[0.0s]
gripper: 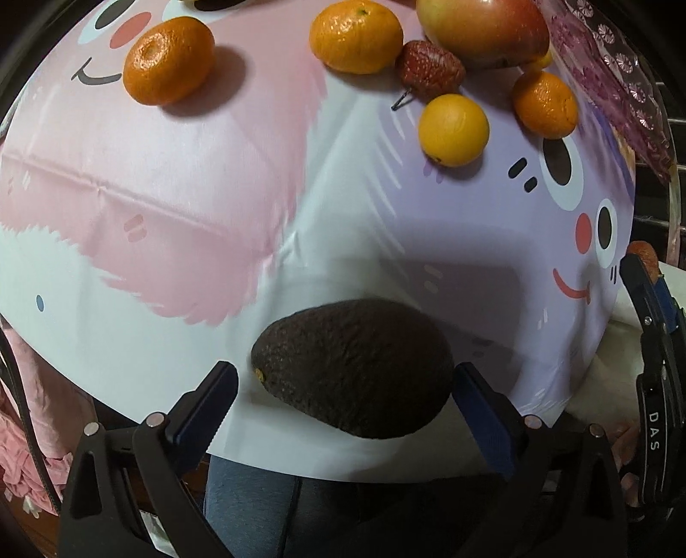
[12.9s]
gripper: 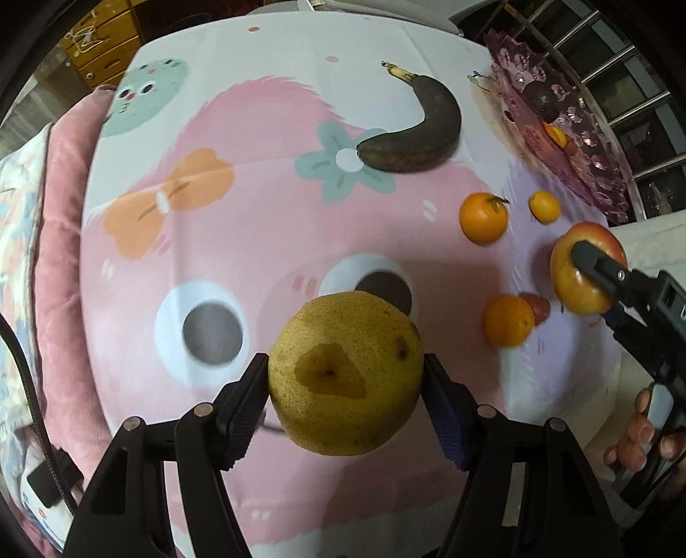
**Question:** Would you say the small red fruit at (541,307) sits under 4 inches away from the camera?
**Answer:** No

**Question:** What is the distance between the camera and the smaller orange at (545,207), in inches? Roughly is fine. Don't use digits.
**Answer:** Seven inches

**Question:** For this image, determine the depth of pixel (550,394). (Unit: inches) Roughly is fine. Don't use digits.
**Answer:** Eight inches

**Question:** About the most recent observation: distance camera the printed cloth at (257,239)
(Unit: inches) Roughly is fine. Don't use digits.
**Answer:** Six inches

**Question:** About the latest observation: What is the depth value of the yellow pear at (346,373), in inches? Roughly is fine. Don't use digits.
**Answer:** Three inches

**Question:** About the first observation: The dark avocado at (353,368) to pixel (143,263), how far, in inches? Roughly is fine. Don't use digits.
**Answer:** Four inches

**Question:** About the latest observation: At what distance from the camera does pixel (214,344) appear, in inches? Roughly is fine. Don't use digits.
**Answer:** Six inches

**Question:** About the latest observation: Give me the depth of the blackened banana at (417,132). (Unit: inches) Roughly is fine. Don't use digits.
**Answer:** Six inches

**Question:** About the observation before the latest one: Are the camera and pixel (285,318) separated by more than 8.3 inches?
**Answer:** No

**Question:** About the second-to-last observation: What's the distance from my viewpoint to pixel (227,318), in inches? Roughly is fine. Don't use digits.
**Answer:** Five inches

